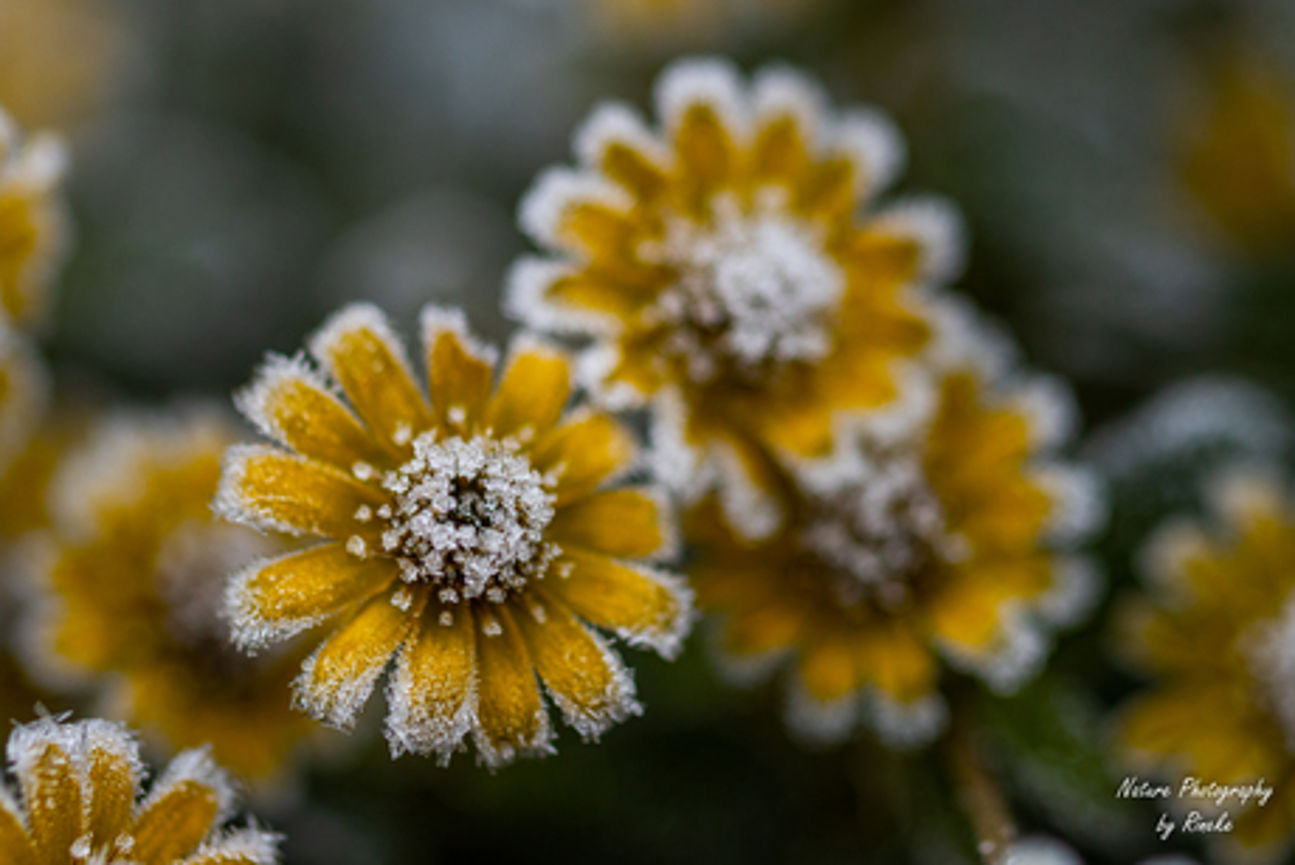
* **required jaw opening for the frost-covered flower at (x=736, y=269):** 22 mm
